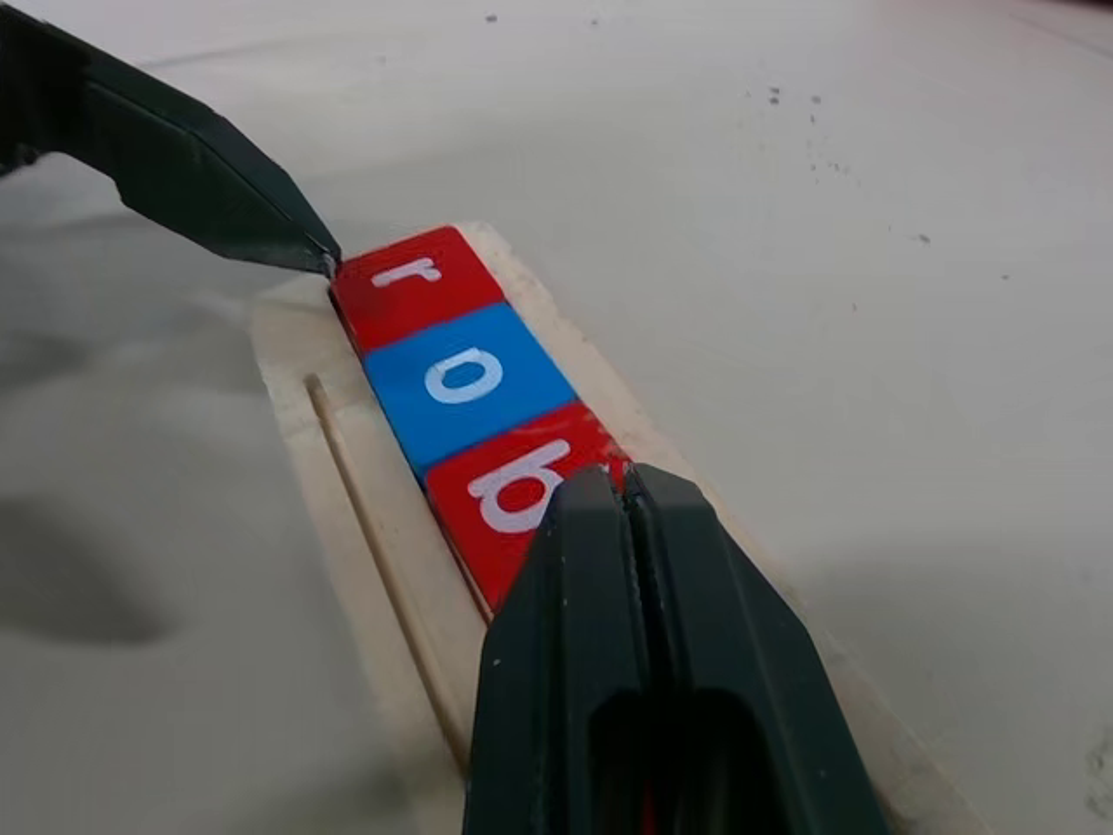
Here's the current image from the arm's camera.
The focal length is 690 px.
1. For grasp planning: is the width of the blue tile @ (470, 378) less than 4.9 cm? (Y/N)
Y.
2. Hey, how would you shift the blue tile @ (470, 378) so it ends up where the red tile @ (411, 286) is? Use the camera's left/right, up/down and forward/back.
Left: 1 cm, then up: 2 cm, then forward: 2 cm.
